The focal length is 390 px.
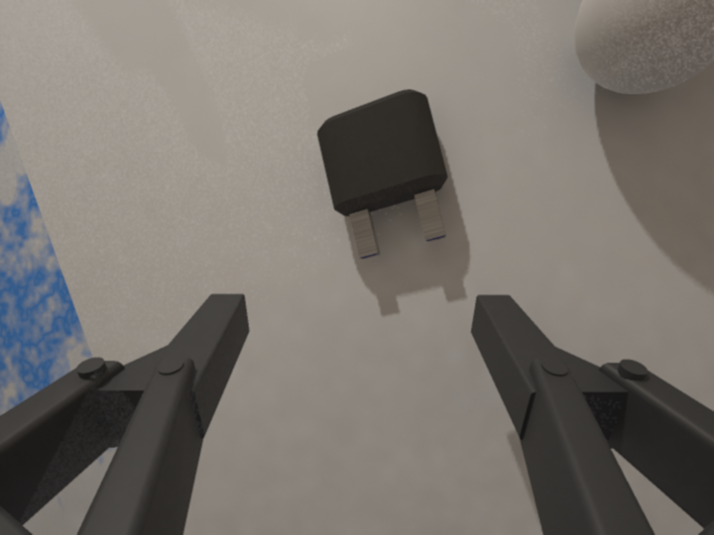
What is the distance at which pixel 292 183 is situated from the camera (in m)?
0.145

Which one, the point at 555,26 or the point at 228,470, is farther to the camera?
the point at 228,470

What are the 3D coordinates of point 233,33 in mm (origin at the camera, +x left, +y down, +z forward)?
(49, -94, 155)

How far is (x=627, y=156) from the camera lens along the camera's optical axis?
115 millimetres

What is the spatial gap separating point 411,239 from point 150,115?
0.409 feet

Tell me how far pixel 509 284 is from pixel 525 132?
0.049 meters

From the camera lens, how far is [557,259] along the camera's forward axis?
0.119 metres

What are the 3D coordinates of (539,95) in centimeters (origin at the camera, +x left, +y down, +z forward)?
(-5.7, -5.4, 12.2)

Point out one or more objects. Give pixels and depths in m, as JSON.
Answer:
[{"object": "charger", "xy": [384, 163], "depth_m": 0.119}]

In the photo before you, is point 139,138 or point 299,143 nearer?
point 299,143

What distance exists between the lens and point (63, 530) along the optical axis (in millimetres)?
173

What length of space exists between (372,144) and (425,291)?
0.167ft

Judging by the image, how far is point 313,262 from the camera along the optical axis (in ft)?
0.466

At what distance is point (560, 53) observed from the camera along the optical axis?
0.120m

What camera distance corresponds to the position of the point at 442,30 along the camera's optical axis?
0.131 meters

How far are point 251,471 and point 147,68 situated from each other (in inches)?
6.74

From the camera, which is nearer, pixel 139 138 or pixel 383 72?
pixel 383 72

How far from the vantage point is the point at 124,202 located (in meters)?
0.168
